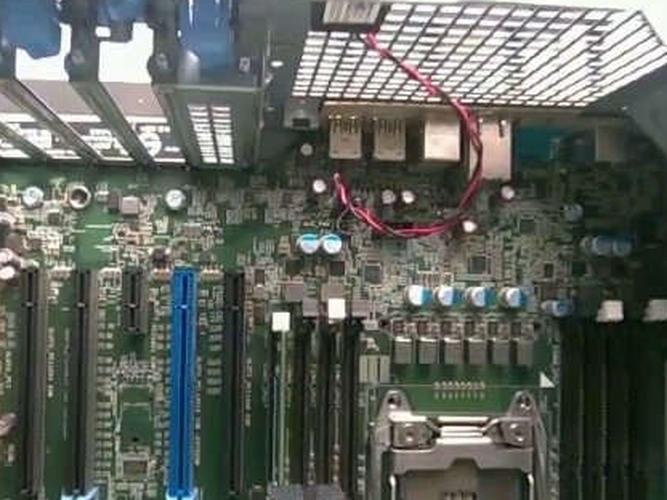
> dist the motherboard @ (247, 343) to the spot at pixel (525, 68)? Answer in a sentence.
The 3D distance between the motherboard @ (247, 343) and the spot at pixel (525, 68) comes to 147 mm.
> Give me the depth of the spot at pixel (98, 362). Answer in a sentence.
The distance between the lens and the spot at pixel (98, 362) is 252 mm.
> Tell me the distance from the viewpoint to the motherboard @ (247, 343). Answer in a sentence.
Relative to the camera, the motherboard @ (247, 343) sits at a depth of 262 mm.
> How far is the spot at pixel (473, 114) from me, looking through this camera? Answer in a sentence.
The camera sees the spot at pixel (473, 114) at a depth of 249 mm.
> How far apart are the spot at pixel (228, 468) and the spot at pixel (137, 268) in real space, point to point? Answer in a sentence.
The straight-line distance between the spot at pixel (228, 468) and the spot at pixel (137, 268) is 89 mm.
